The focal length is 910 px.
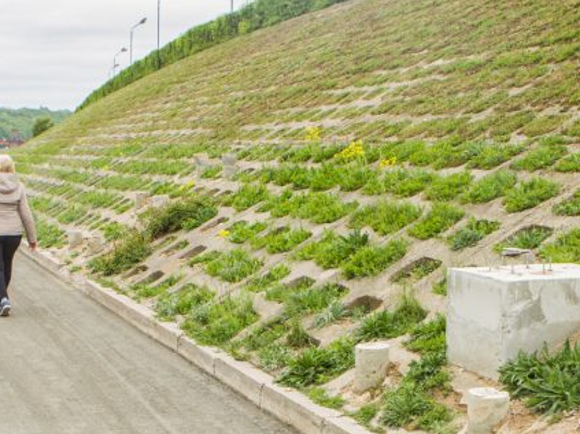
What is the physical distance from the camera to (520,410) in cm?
601

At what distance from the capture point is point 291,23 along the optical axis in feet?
123

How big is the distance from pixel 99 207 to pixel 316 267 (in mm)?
10874

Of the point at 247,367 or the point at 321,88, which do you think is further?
the point at 321,88

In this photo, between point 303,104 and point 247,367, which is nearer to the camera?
point 247,367

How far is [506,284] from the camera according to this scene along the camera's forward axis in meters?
6.31

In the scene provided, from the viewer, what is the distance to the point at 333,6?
3610 cm

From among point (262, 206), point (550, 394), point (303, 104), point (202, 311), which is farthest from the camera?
point (303, 104)

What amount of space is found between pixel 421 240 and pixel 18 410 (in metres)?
4.49

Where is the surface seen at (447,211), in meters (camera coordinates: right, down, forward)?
(1.70, -0.06, 9.88)

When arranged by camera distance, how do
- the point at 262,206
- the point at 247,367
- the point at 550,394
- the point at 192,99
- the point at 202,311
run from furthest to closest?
the point at 192,99, the point at 262,206, the point at 202,311, the point at 247,367, the point at 550,394

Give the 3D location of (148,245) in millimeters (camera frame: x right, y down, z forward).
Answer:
(-2221, 453, 14157)

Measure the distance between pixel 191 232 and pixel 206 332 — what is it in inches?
190

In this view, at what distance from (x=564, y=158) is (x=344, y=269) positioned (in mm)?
2781

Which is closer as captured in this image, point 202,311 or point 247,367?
point 247,367

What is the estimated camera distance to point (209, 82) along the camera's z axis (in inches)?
1300

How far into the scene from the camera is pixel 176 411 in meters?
7.38

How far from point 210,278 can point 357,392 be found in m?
4.76

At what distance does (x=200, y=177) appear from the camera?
1772 cm

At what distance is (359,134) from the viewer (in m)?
15.5

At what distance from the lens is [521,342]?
21.1 feet

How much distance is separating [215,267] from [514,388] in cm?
600

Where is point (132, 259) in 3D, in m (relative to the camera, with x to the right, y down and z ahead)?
(-2.42, 0.65, 13.83)
